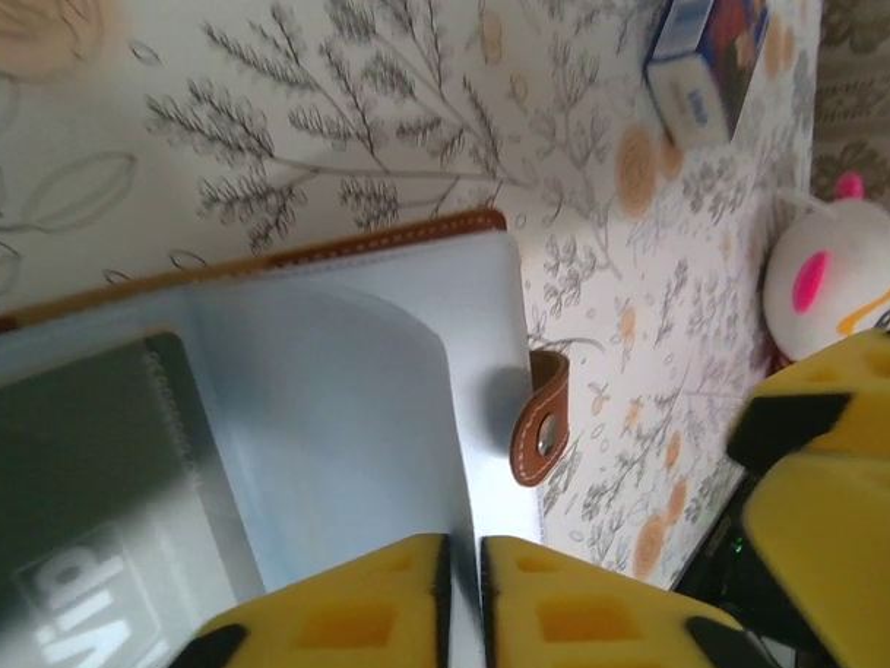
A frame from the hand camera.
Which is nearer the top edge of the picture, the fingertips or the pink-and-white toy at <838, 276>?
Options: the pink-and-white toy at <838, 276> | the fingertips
the pink-and-white toy at <838, 276>

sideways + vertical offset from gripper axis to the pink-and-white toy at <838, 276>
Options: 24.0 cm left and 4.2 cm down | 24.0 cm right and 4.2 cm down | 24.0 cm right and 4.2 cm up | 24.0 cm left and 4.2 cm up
24.0 cm right and 4.2 cm down

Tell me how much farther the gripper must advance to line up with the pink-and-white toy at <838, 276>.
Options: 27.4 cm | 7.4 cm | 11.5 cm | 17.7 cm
27.4 cm

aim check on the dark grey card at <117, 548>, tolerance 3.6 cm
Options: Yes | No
No

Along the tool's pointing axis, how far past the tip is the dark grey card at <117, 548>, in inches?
0.2 in

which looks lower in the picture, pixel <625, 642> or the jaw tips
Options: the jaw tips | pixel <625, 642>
pixel <625, 642>

